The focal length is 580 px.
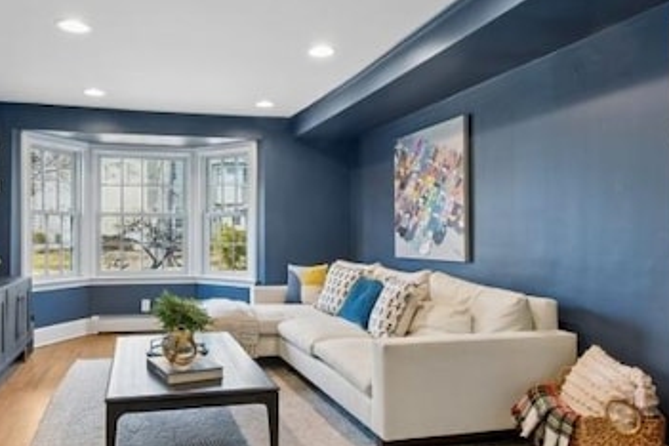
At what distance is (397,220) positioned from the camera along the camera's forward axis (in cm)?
516

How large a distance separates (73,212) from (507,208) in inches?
176

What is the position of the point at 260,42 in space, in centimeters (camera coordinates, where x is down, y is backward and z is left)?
(-115, -365, 49)

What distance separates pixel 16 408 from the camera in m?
3.45

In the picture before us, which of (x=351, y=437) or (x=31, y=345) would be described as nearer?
(x=351, y=437)

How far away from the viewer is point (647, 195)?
9.41 feet

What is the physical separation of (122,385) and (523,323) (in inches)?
82.5

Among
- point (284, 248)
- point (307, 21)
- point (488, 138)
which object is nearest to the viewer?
point (307, 21)

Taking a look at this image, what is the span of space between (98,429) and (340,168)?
12.9 feet

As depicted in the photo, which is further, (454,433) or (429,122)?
(429,122)

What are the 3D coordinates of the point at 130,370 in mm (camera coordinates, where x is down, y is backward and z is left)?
(763, -2887, 1061)

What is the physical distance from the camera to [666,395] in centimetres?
279

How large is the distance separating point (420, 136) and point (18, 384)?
364 cm

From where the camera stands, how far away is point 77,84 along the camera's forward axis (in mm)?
4556

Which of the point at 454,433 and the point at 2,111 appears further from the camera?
the point at 2,111

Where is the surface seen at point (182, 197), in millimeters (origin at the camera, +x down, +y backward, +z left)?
(-303, -6564, 1795)

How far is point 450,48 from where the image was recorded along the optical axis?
328 cm

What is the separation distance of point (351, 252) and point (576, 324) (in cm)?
316

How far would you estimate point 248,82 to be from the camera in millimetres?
4631

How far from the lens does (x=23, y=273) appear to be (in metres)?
5.11

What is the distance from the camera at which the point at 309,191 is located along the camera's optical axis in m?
6.20

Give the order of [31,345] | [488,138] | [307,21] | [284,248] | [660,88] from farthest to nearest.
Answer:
[284,248] > [31,345] > [488,138] > [307,21] > [660,88]

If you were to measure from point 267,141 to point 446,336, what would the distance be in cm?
363
